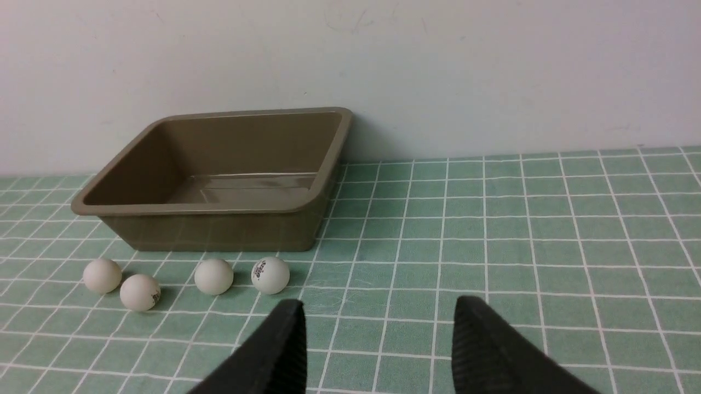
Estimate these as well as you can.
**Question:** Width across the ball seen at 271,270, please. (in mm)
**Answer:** 40mm

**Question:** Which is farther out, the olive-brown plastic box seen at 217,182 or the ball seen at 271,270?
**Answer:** the olive-brown plastic box

